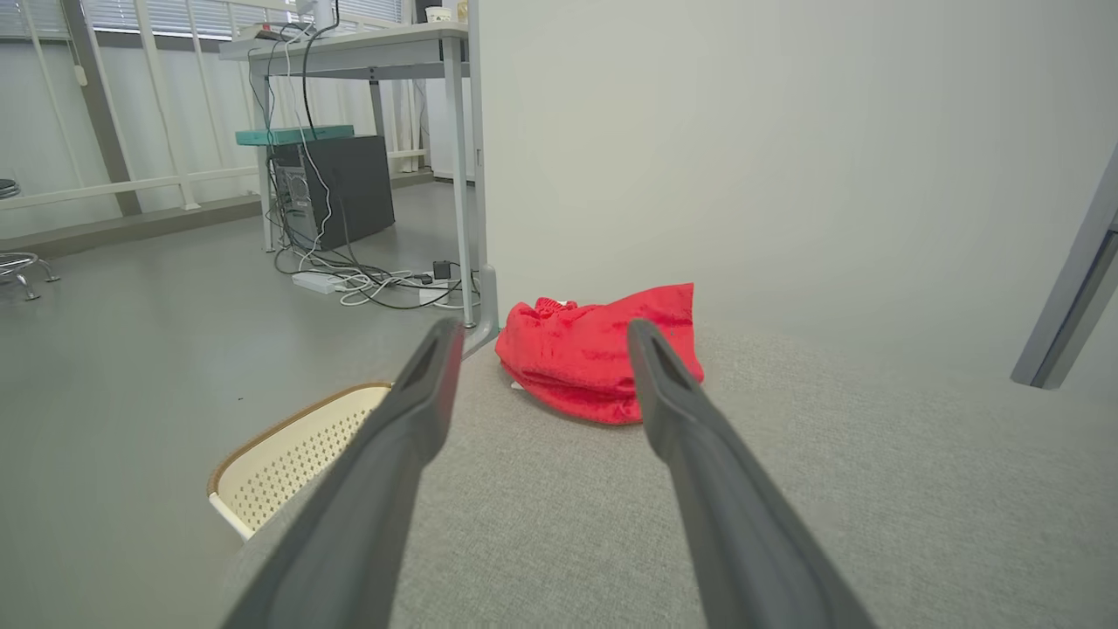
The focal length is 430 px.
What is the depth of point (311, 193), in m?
1.72
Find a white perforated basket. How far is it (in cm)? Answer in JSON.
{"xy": [281, 459], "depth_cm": 64.1}
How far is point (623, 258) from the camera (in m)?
0.86
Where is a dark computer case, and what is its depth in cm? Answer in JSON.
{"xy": [351, 158], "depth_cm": 187.2}
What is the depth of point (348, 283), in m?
1.54
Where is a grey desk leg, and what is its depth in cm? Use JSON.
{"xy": [452, 44], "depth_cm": 96.2}
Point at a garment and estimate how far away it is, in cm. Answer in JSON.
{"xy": [561, 342], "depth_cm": 36.7}
